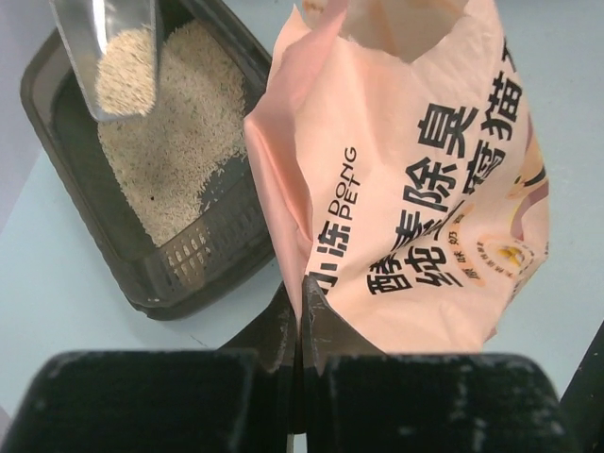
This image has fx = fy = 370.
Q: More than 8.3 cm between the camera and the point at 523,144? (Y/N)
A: Y
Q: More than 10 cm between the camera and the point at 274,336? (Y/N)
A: N
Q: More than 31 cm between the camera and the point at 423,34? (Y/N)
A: N
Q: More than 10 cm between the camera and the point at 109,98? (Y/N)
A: Y
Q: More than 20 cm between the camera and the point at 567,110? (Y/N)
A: Y
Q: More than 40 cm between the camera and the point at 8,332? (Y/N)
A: Y
